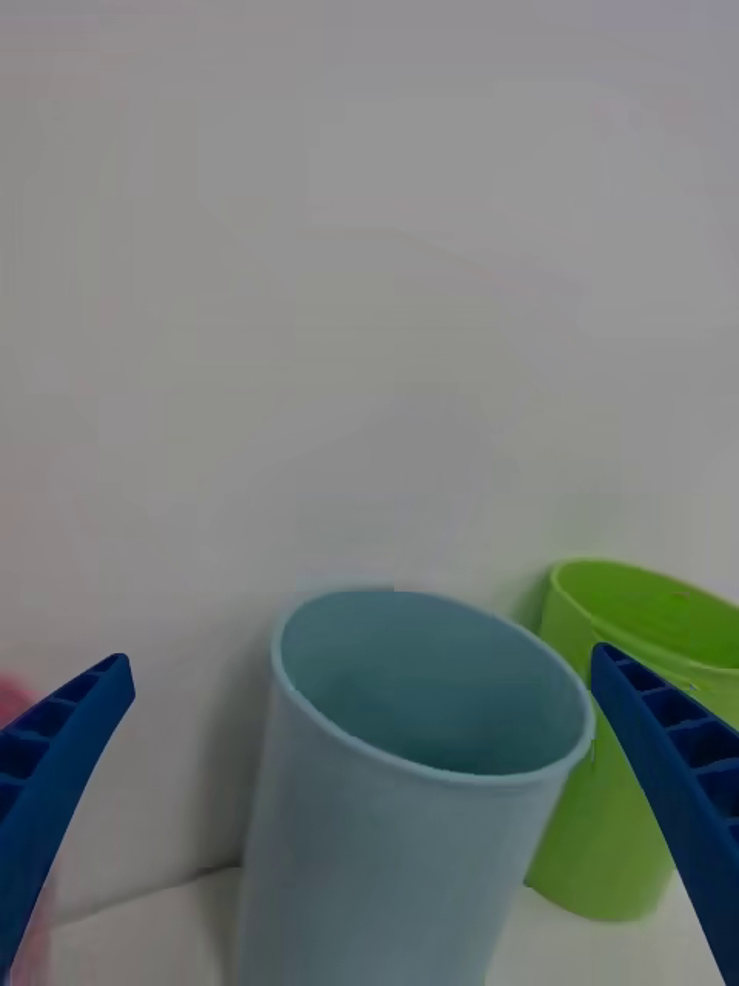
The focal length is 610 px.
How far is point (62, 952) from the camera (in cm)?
35.3
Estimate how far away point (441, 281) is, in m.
0.347
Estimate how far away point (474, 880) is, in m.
0.265
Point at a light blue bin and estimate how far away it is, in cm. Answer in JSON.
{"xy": [384, 832], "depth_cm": 25.2}
